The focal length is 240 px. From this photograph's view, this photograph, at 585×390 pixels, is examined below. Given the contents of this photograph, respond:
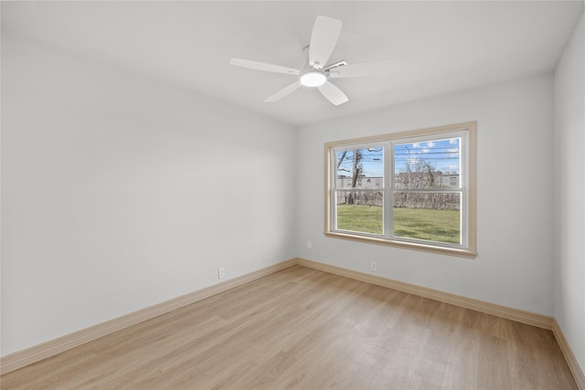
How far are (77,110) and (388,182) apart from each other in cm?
362

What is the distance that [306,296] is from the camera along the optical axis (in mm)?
3018

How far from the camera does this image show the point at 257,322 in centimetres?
242

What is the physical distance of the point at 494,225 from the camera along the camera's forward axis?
259cm

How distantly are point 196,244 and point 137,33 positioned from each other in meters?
2.13

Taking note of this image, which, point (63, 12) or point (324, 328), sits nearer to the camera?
point (63, 12)

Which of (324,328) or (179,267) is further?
(179,267)

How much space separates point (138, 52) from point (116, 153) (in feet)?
3.07

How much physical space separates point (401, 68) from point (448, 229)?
2.04 metres

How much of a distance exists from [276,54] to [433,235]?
2.86 meters

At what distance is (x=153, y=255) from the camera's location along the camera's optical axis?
253cm

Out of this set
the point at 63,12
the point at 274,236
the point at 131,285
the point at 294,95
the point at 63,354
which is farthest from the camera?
the point at 274,236

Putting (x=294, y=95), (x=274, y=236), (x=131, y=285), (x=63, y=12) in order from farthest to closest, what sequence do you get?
(x=274, y=236), (x=294, y=95), (x=131, y=285), (x=63, y=12)

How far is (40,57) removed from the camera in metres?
1.90

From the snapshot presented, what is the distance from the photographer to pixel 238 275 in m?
3.36

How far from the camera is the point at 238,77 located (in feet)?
8.10

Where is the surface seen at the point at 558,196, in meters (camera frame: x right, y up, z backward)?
(2.44, -0.02, -2.18)

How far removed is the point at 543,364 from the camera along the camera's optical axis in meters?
1.82

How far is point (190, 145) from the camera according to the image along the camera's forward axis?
9.28ft

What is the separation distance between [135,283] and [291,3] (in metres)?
2.77

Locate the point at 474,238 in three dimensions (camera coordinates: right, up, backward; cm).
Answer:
(207, -50, -270)

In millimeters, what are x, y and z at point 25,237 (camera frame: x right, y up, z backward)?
(-2050, -329, -1821)

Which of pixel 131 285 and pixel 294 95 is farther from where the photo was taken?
pixel 294 95
